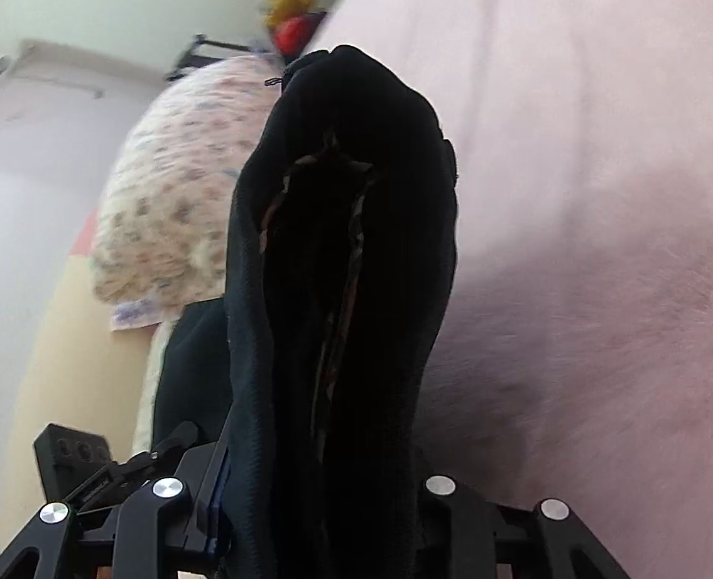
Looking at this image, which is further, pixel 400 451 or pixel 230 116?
pixel 230 116

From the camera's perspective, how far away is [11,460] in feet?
2.595

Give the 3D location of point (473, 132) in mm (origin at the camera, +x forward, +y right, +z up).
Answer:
(233, 79, 103)

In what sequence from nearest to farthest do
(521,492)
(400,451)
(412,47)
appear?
(400,451) → (521,492) → (412,47)

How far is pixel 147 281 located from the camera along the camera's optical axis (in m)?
0.865

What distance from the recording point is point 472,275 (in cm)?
19.9

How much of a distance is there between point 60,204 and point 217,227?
1386mm

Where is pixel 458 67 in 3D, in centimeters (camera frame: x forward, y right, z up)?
(26.6, 8.6, 17.6)

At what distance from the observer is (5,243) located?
3.792ft

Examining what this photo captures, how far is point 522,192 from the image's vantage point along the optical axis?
18.2 centimetres

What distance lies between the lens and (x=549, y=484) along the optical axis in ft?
0.382

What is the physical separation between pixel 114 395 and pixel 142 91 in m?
1.990

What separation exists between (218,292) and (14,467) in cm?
98.4

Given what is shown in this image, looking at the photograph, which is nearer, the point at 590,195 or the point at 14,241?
the point at 590,195

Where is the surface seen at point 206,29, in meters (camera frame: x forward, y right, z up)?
(1.814, -0.819, 1.575)

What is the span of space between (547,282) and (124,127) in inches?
93.32

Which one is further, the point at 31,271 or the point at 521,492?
the point at 31,271

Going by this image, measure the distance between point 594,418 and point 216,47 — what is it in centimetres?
229.3

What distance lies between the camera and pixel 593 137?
145 millimetres

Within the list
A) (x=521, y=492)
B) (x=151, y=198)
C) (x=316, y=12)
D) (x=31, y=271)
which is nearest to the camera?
(x=521, y=492)

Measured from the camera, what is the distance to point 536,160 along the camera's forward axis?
0.178m

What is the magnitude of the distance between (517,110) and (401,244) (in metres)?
0.171

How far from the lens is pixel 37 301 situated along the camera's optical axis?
1.154m
